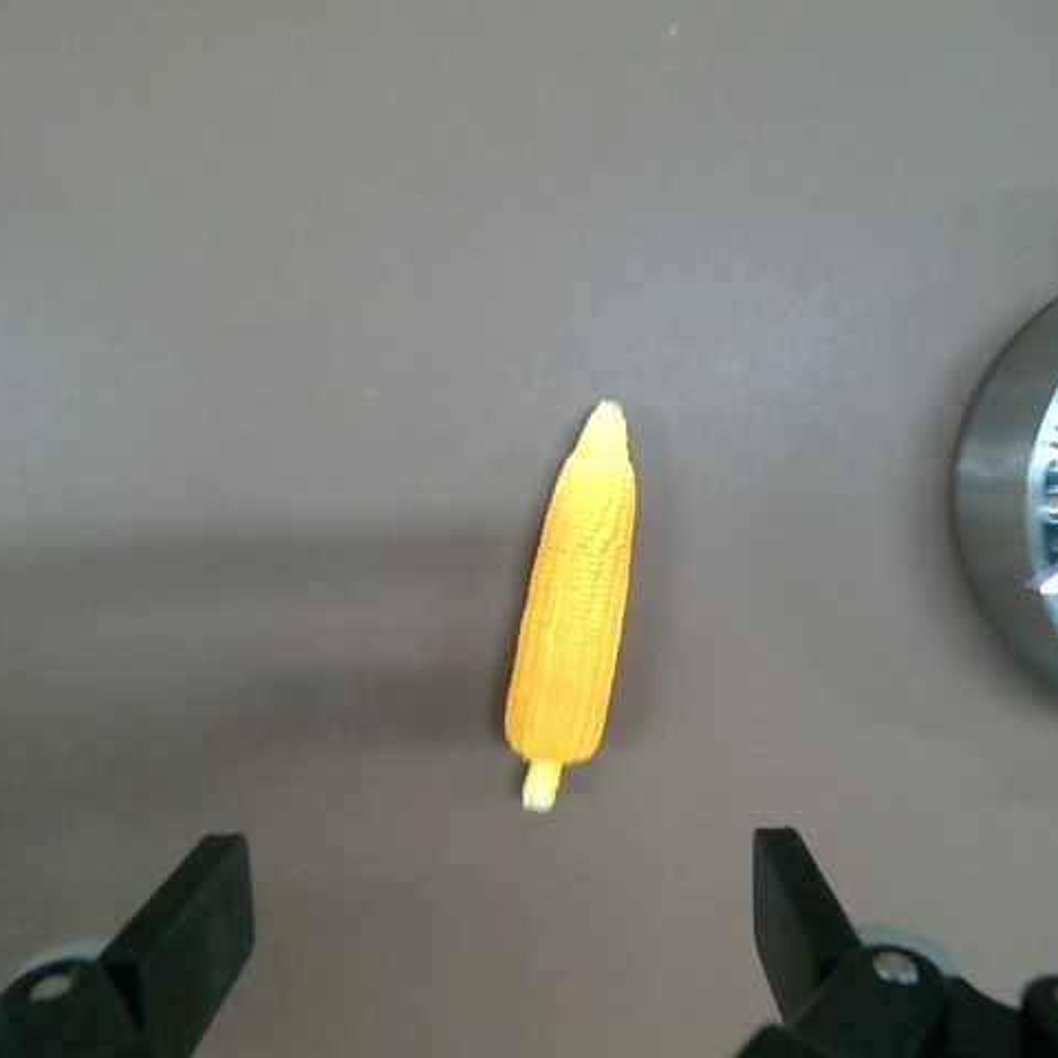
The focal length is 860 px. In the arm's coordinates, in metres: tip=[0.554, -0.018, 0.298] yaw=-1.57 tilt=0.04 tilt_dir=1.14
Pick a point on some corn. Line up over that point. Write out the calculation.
Corn: at (574, 600)
Where the gripper would land: (554, 608)
Error right in the picture ≈ 0.010 m
Error up in the picture ≈ 0.004 m
Picture right, in the arm's axes = (cos(yaw), sin(yaw)) = (cos(-1.57), sin(-1.57)) = (0.001, -1.000)
Picture up, in the arm's axes = (-sin(yaw), cos(yaw)) = (1.000, 0.001)
Move = error right · picture right + error up · picture up = 0.010 · (0.001, -1.000) + 0.004 · (1.000, 0.001) = (0.004, -0.010) m
Goal = tip + move = (0.554, -0.018) + (0.004, -0.010) = (0.558, -0.028) m
Distance to move = √(0.004² + (-0.010)²) = 0.011 m
Lined up already (within 0.02 m)? 0.011 < 0.02, so yes
